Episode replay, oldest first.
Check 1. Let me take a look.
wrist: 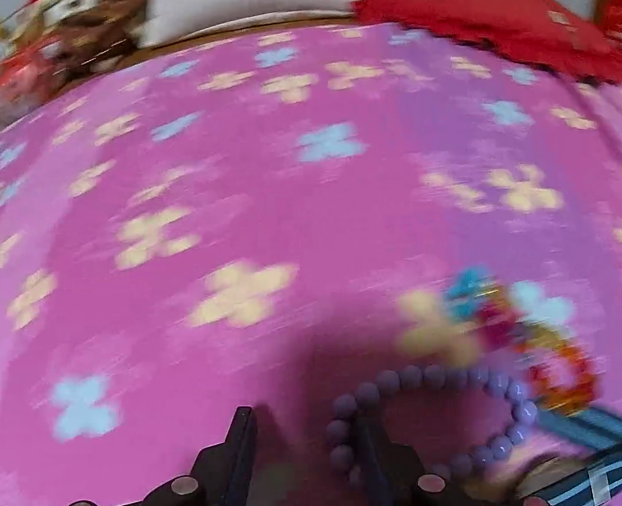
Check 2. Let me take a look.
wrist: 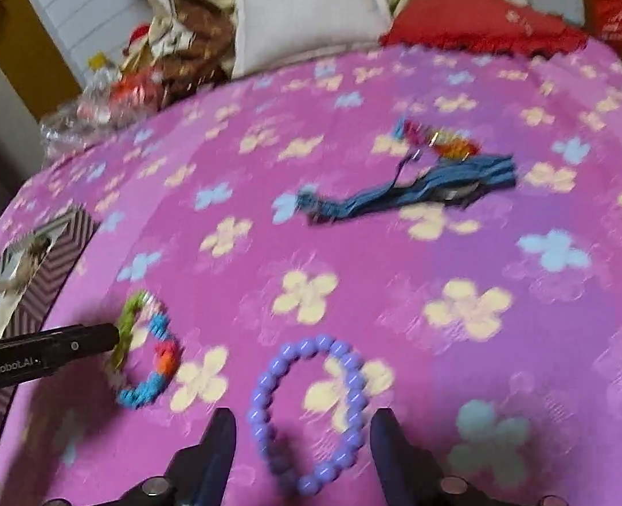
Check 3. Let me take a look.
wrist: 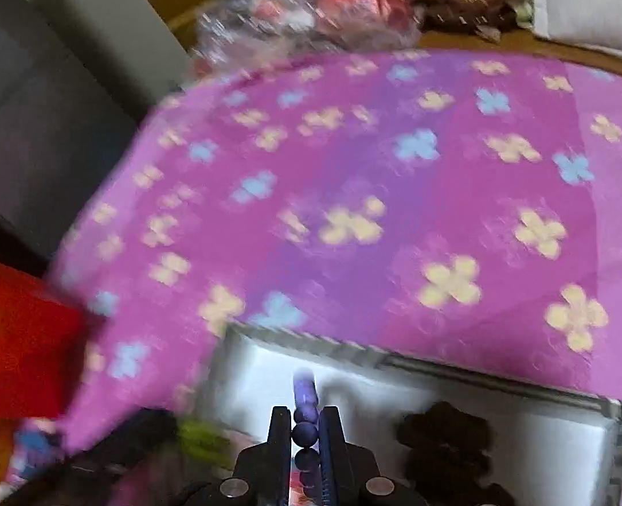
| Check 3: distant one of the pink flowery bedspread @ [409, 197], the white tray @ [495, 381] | the pink flowery bedspread |
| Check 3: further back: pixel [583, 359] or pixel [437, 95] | pixel [437, 95] |
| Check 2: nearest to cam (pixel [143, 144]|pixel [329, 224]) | pixel [329, 224] |
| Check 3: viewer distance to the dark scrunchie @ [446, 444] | 12.4 centimetres |
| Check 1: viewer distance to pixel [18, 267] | 19.5 centimetres |
